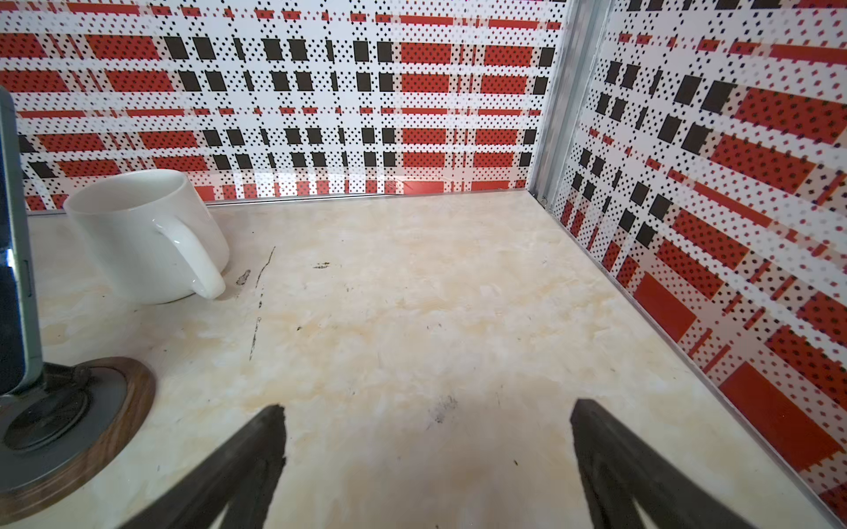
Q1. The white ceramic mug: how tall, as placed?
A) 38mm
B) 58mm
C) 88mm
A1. C

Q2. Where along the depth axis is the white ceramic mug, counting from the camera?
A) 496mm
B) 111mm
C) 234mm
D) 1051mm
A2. C

